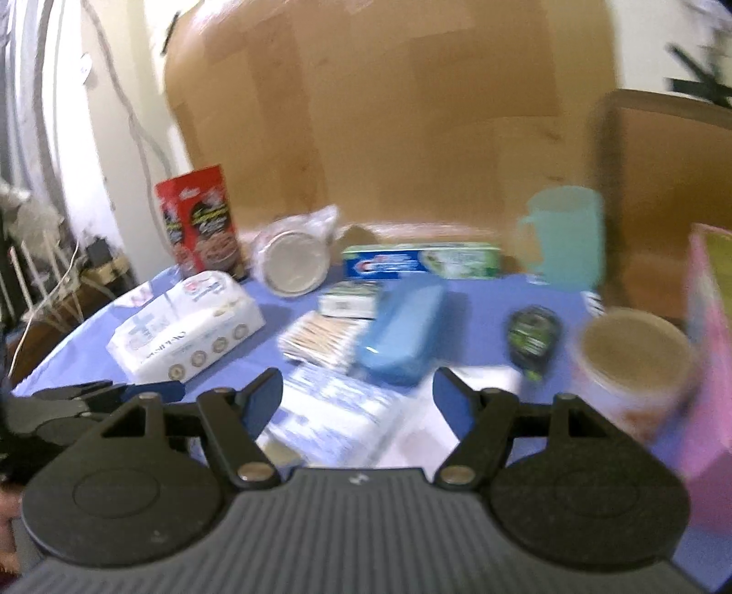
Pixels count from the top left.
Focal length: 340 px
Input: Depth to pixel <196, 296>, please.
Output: 31.7 cm
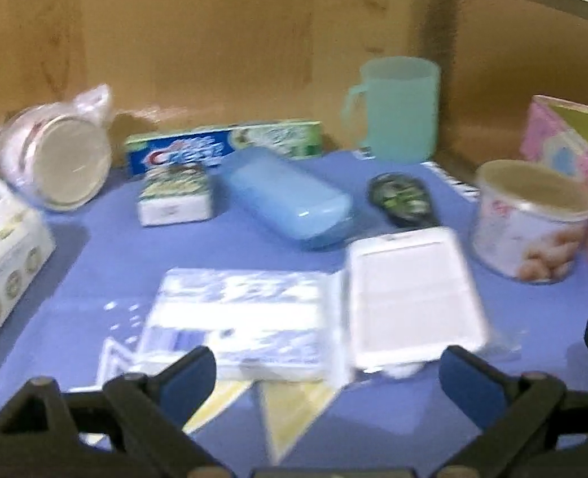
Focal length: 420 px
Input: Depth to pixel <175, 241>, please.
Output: 28.5 cm
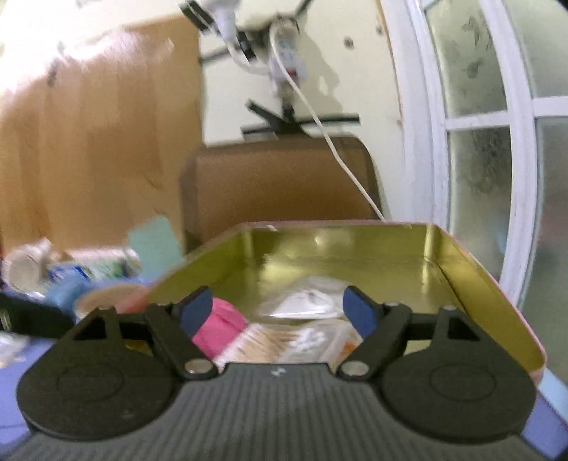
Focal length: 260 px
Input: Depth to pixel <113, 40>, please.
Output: 39.1 cm
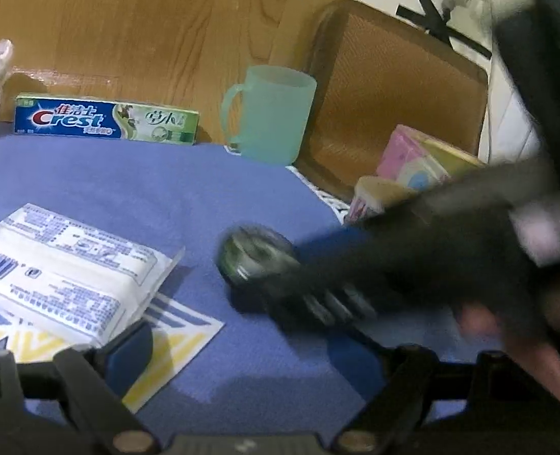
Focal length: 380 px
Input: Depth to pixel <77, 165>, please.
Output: 27.6 cm
